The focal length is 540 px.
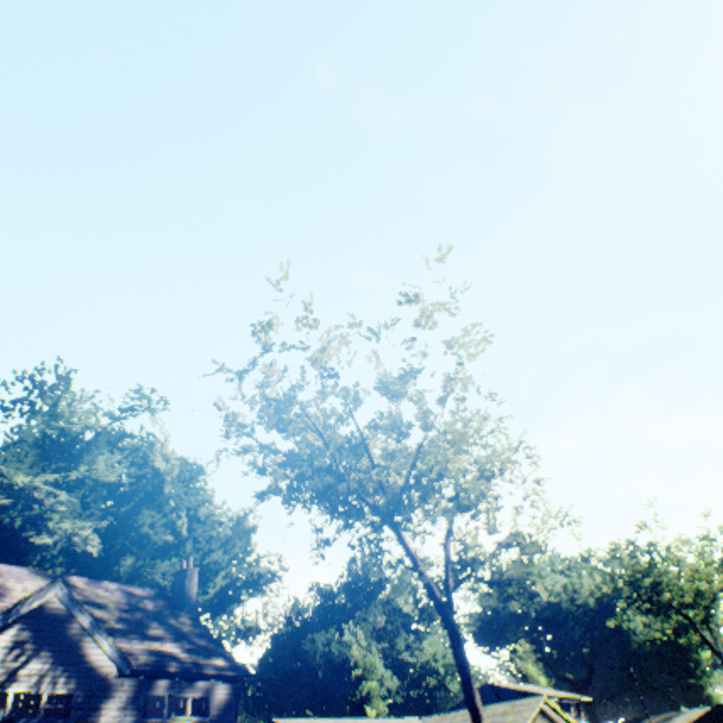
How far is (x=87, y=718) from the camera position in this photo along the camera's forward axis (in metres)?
15.1

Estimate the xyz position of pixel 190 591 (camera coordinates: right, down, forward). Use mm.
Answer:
(-7917, 10820, 23962)

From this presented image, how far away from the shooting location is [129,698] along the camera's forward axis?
643 inches

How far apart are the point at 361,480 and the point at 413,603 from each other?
63139 millimetres

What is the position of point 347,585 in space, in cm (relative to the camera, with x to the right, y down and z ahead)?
(-211, 3242, 7513)

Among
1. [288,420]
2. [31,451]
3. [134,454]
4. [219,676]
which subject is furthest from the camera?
[134,454]

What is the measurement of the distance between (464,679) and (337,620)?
5652cm

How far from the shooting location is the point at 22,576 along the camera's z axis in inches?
771

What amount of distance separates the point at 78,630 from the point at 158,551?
4016 cm

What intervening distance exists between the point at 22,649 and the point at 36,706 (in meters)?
1.67

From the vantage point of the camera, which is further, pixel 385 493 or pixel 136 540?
pixel 136 540

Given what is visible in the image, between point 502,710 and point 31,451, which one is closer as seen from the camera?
point 502,710

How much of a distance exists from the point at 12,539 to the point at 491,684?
48676 millimetres

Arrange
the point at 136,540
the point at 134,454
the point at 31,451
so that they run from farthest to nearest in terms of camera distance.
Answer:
the point at 134,454 → the point at 136,540 → the point at 31,451

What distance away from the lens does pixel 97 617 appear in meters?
19.0

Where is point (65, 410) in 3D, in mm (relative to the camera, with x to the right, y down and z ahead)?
(-24898, 4532, 43867)

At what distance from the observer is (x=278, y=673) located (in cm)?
6758

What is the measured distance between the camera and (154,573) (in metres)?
46.1

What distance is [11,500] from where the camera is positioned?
37009 millimetres

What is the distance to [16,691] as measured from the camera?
47.1ft

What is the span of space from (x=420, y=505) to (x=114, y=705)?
20.3 m

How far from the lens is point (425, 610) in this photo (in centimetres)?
7756

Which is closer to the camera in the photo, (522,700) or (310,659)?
(522,700)
